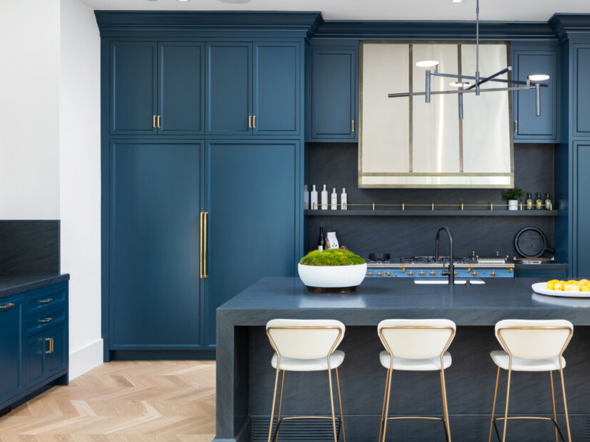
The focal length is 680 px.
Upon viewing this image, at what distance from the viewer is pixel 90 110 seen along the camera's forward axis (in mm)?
6036

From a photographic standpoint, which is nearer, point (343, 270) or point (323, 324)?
point (323, 324)

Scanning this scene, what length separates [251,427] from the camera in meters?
3.99

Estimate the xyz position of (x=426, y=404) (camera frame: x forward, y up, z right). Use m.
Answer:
(3.84, -1.05, 0.76)

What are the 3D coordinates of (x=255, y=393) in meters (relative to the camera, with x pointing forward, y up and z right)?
(3.99, -0.99, -0.22)

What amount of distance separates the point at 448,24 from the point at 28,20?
3419 millimetres

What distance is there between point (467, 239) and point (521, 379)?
2.76m

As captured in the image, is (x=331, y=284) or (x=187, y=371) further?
(x=187, y=371)

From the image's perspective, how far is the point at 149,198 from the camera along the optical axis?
242 inches

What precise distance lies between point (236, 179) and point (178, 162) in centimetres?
52

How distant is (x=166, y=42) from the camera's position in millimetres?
6116

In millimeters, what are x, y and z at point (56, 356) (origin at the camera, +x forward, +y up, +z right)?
(5351, -1000, -1729)

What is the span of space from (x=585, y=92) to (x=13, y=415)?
5.04 metres

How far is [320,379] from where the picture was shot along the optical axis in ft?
12.9

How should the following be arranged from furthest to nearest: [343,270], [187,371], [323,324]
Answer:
[187,371], [343,270], [323,324]

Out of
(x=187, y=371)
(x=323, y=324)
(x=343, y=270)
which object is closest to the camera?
(x=323, y=324)

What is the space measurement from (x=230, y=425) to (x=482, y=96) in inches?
149

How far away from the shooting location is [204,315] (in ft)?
19.9

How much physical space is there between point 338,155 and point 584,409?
3.52 metres

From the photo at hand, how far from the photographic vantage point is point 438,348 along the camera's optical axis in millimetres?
3302

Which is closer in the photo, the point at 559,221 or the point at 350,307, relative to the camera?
the point at 350,307

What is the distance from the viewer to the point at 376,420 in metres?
3.88

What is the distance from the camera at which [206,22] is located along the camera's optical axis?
601cm
